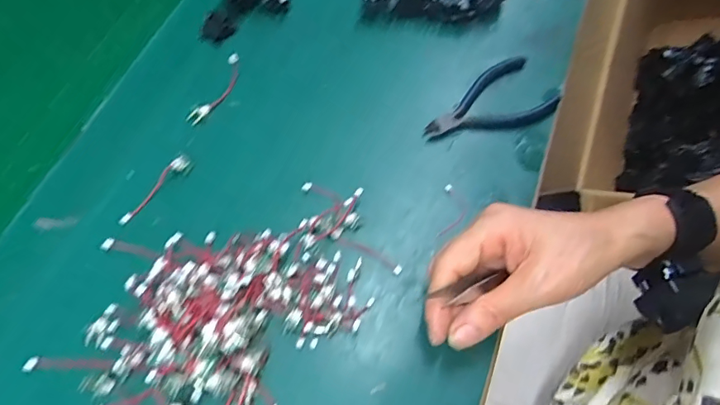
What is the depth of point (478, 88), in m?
0.38
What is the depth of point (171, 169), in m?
0.34
